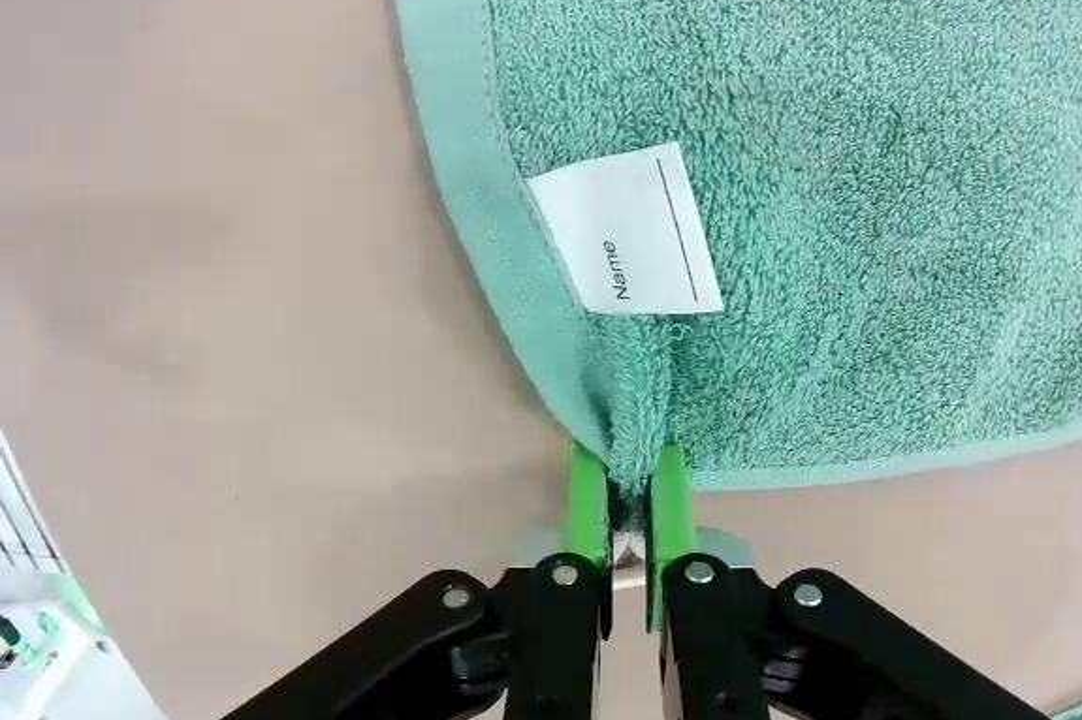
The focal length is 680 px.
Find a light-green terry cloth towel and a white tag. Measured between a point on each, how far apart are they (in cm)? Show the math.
Light-green terry cloth towel: pixel (917, 64), depth ≈ 12.4 cm
White tag: pixel (621, 211), depth ≈ 13.0 cm
Offset across the image ≈ 6.9 cm
Depth offset = 13.0 - 12.4 = 0.6 cm
Distance = √(offset across the image² + depth offset²) = √(6.9² + 0.6²) = 6.9 cm
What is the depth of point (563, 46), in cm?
12.1
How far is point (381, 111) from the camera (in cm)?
12.3
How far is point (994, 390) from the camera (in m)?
0.154
